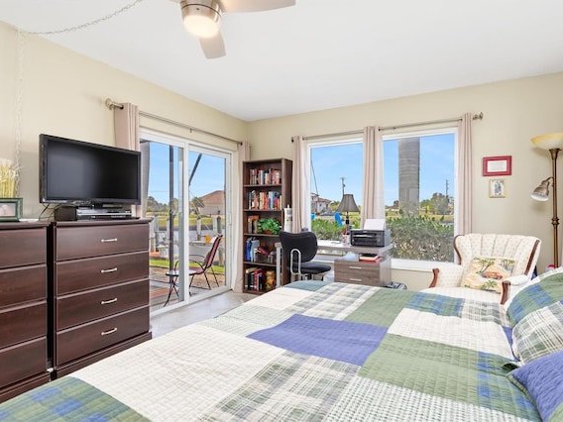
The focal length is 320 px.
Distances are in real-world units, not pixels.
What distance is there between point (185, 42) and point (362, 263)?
279 cm

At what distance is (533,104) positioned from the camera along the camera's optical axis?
11.0ft

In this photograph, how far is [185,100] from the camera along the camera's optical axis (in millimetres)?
4111

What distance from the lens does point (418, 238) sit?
13.4 ft

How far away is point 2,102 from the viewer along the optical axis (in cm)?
252

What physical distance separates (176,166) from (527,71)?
4.07m

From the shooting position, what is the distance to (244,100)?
4221mm

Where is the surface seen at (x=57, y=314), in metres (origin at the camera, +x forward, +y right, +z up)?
(2.33, -1.58, -0.73)

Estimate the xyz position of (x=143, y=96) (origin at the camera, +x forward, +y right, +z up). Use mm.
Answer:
(3560, -1504, 1250)

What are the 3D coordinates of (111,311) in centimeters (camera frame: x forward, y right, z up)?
(269, -140, -83)

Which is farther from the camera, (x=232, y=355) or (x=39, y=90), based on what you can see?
(x=39, y=90)

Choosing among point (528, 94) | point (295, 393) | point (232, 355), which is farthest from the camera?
point (528, 94)

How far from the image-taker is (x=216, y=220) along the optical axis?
4854mm

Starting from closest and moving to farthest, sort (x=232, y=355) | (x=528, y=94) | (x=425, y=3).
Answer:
(x=232, y=355)
(x=425, y=3)
(x=528, y=94)

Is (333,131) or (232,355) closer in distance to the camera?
(232,355)

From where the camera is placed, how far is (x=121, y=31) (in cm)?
261

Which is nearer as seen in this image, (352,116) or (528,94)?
(528,94)

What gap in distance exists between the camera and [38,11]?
2378 millimetres

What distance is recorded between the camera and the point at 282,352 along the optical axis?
4.02ft

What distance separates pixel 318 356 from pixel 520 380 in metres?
0.64

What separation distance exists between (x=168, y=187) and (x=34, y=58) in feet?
5.86

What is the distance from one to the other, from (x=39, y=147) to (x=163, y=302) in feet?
7.35

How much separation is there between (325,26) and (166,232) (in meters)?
2.92
